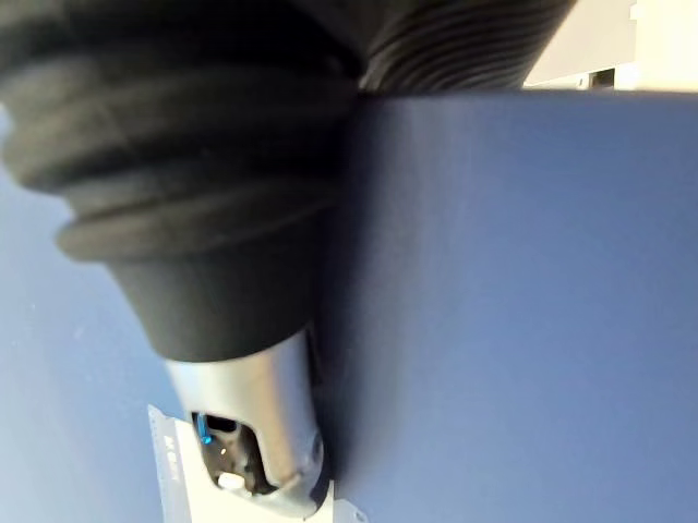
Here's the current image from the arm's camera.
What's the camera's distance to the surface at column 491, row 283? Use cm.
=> 7.1 centimetres.
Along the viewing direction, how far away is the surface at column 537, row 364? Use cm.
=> 6.8 centimetres.
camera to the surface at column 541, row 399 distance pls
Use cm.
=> 6.8 centimetres.
